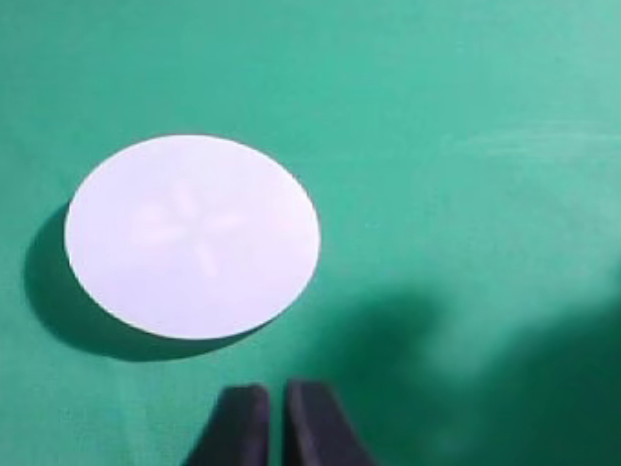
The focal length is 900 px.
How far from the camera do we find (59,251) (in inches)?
16.54

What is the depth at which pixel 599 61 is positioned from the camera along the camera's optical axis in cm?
50.4

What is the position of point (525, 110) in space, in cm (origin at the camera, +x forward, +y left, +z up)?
(48.0, -11.3, 6.5)

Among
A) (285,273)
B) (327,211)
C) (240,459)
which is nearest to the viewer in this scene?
(240,459)

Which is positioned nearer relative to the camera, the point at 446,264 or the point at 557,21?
the point at 446,264

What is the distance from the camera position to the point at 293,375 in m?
0.379

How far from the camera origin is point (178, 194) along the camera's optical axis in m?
0.432

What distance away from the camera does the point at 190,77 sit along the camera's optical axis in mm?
500

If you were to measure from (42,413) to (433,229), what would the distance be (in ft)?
0.640

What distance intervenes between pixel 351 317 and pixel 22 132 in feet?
0.679

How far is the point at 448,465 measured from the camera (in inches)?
13.98

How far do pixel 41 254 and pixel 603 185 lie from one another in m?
0.273

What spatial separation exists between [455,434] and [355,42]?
0.246 meters

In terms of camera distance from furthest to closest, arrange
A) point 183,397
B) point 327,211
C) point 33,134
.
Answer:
point 33,134
point 327,211
point 183,397

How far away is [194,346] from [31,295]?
0.081 m

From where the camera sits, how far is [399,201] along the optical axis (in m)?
0.440

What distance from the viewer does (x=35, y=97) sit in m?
0.489

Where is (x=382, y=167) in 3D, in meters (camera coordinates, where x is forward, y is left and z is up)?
(0.455, -0.036, 0.033)

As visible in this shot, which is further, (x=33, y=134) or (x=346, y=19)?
(x=346, y=19)

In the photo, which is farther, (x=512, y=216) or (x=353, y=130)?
(x=353, y=130)

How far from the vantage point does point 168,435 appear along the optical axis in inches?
14.25

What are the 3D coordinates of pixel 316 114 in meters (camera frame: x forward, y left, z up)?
(0.480, -0.003, 0.064)

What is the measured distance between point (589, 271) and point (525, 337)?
0.049 meters
